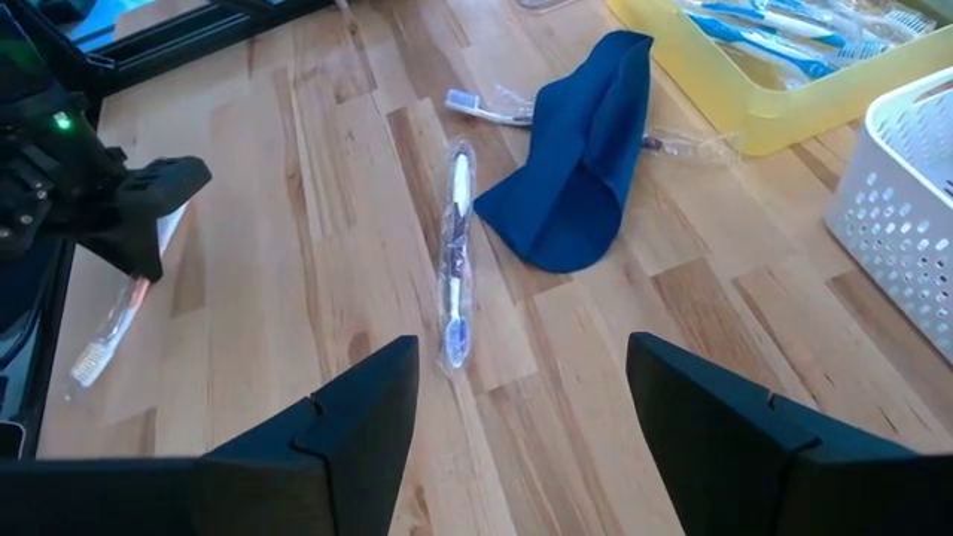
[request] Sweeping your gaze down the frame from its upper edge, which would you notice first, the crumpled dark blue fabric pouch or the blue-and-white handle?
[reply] The crumpled dark blue fabric pouch
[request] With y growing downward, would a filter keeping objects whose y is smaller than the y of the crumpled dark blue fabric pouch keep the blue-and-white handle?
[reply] No
